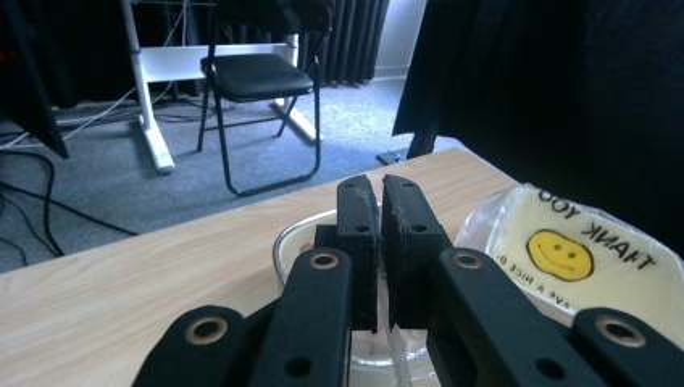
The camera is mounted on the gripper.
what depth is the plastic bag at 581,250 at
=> In this image, the depth of the plastic bag at 581,250 is roughly 14.4 in.
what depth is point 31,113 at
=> In this image, the depth of point 31,113 is roughly 48.0 in.
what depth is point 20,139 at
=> In this image, the depth of point 20,139 is roughly 59.4 in.
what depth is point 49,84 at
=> In this image, the depth of point 49,84 is roughly 63.6 in.
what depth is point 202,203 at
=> In this image, the depth of point 202,203 is roughly 54.0 in.
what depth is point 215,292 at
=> In this image, the depth of point 215,292 is roughly 15.0 in.
